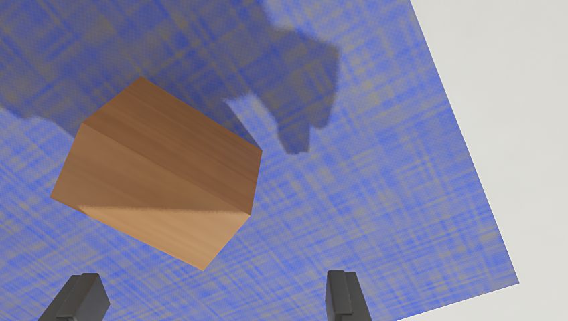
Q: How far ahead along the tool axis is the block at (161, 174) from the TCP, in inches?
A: The approach depth from the fingertips to the block at (161, 174) is about 0.7 in.
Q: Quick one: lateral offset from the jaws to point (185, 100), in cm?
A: I need to move sideways to line up with point (185, 100), and the move is 2.1 cm to the left.
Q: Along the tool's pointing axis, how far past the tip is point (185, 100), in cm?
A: To be level with point (185, 100), the gripper must still advance 7.1 cm.
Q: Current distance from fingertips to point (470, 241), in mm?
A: The distance separating point (470, 241) from the fingertips is 163 mm.
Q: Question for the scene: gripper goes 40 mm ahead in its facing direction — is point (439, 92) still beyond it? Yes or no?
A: yes
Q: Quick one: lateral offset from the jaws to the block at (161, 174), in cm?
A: To line the gripper up with the block at (161, 174), it needs to move 1.9 cm to the left.
